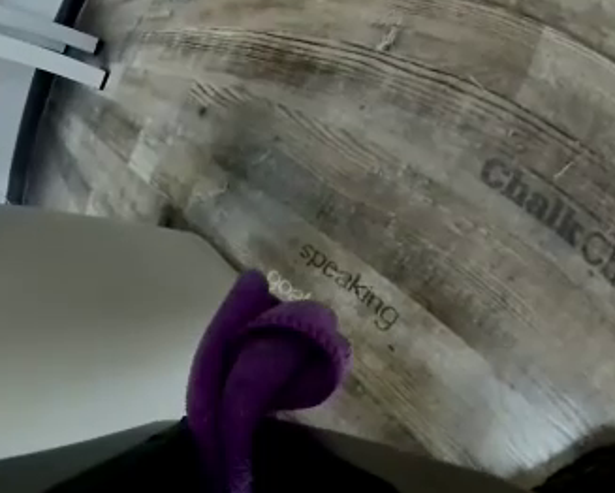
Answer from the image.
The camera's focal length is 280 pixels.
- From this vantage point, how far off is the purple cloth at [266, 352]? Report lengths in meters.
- 0.093 m
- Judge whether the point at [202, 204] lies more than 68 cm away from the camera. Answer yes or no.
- no
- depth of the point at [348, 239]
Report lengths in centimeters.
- 29.3 cm
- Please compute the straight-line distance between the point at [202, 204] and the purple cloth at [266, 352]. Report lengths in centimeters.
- 33.8 cm
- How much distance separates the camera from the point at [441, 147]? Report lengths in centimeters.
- 26.1 cm
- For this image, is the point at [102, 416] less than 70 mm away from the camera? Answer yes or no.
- no
